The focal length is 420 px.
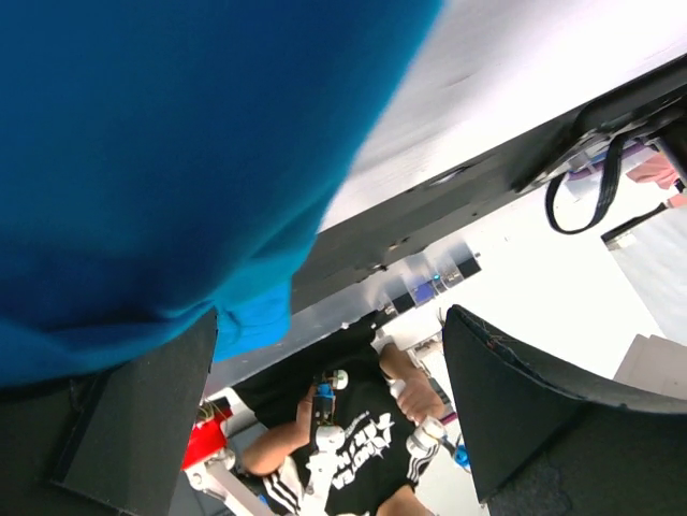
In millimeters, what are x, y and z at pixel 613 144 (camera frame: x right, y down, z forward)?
(132, -57, 202)

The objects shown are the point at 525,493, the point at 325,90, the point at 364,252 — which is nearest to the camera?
the point at 325,90

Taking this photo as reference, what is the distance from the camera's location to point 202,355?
13.6 cm

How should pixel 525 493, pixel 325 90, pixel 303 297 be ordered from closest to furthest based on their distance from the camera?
pixel 325 90 → pixel 525 493 → pixel 303 297

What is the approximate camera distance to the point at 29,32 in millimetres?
34

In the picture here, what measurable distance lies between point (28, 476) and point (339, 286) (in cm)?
20.7

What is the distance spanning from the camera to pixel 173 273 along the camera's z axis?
0.087 metres

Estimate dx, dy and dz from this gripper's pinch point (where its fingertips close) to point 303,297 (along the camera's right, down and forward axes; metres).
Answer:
(-0.016, 0.002, 0.086)

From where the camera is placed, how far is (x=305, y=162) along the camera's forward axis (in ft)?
0.252

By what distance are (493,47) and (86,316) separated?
9.1 centimetres

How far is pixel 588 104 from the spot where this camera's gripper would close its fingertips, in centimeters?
12.4

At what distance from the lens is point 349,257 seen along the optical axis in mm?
197

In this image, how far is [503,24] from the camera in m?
0.072

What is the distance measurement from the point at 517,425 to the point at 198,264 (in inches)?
2.90

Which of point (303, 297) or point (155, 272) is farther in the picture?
point (303, 297)

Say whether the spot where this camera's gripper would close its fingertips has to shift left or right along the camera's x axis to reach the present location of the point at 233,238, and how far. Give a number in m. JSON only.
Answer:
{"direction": "left", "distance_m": 0.018}

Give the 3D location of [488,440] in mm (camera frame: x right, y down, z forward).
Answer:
(35, 42, 100)

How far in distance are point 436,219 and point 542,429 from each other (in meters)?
0.155

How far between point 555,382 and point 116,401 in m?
0.087

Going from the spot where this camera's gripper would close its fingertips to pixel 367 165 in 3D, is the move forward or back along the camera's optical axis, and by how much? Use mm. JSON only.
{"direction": "back", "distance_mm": 46}

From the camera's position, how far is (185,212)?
0.070 meters

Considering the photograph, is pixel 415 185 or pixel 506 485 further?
pixel 415 185

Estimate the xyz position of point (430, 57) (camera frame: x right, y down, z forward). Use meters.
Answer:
(0.015, -0.035, 0.071)

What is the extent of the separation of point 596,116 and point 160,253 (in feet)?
0.533

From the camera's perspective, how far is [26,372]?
6.9cm

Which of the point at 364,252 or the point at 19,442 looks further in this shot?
the point at 364,252

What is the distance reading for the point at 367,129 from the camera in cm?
7.9
